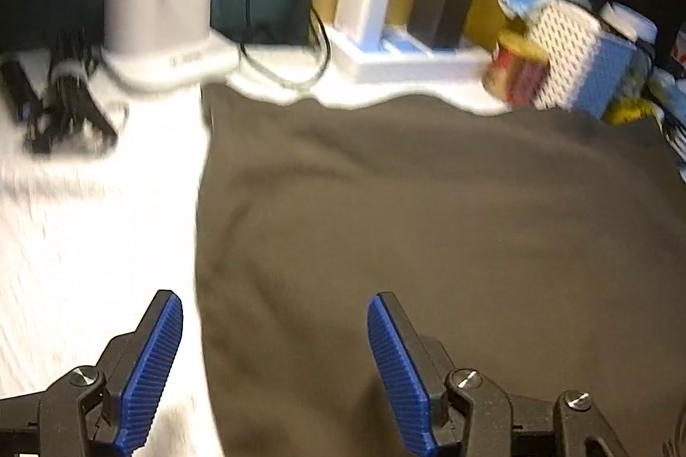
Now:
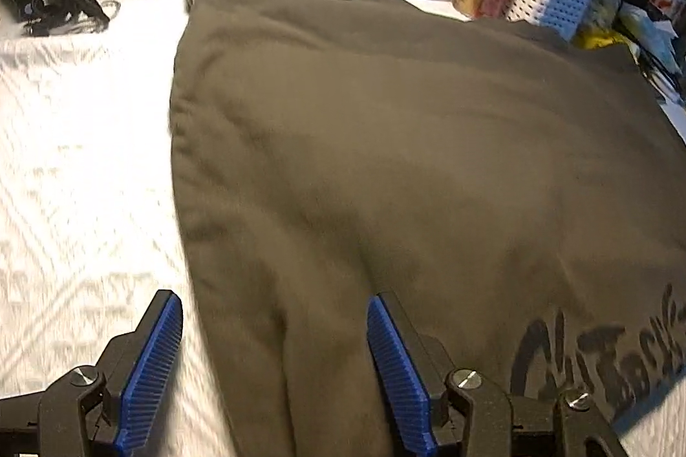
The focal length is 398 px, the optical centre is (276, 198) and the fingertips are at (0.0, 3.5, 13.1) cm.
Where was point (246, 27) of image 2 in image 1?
[267, 139]
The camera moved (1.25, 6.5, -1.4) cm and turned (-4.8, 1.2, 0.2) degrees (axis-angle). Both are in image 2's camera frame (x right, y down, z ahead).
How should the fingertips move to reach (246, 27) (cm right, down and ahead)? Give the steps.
In image 1: (267, 139)
Lens distortion: too large to triangulate
Depth ~ 22.7 cm
Right of the camera ~ -1.8 cm
Down from the camera ~ -10.5 cm
Offset = (right, down, depth) - fingertips = (-1.8, -10.5, 22.7) - (0.0, 3.5, 13.1) = (-1.8, -14.0, 9.6) cm
If I closed now, would that point be between the fingertips? no
